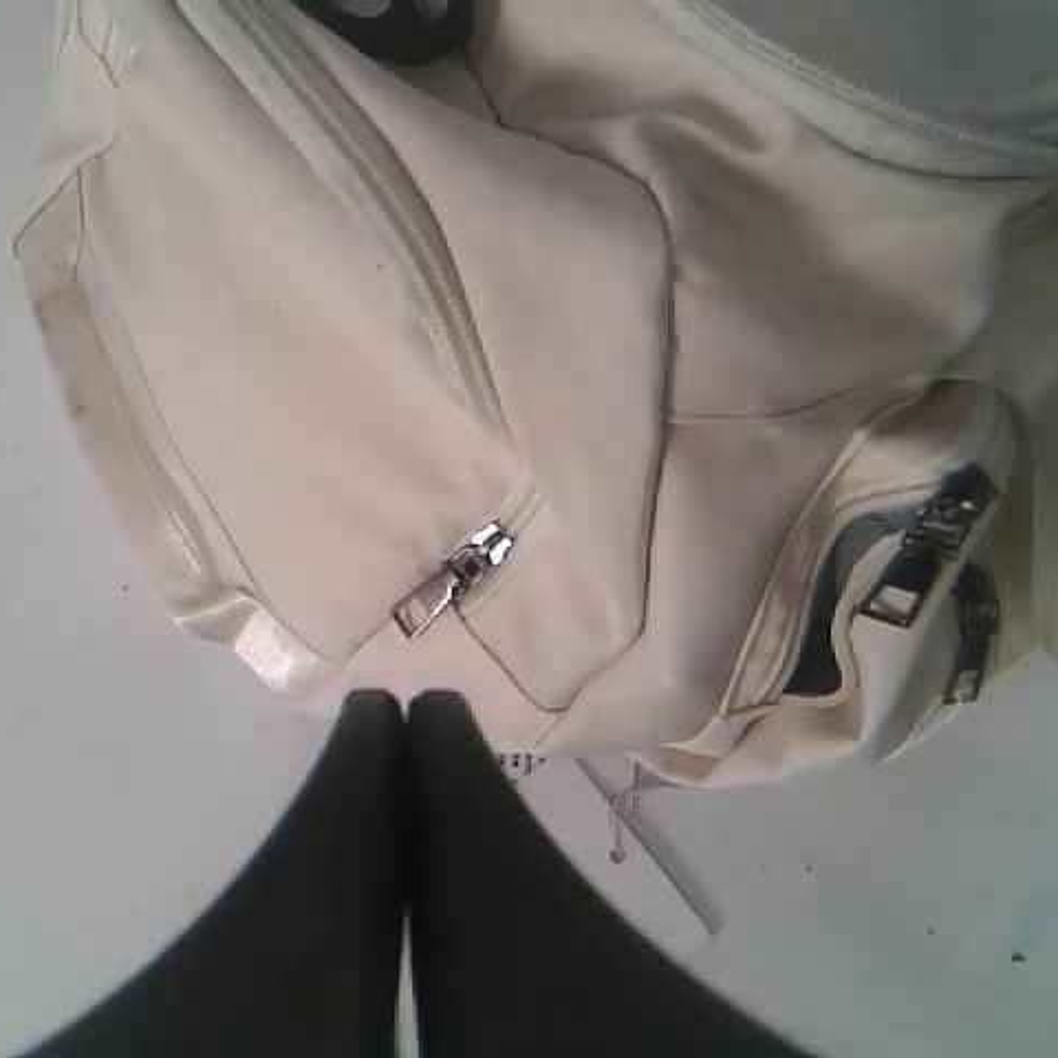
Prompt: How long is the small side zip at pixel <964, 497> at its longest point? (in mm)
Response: Roughly 35 mm.

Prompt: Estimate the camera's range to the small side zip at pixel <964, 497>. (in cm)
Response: I'd say 21.3 cm.

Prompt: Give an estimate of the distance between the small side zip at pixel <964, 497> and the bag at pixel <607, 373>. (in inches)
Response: The distance is about 2.9 in.

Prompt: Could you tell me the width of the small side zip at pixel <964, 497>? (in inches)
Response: My estimate is 0.5 in.

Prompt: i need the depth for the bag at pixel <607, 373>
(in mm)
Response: Estimated at 208 mm.

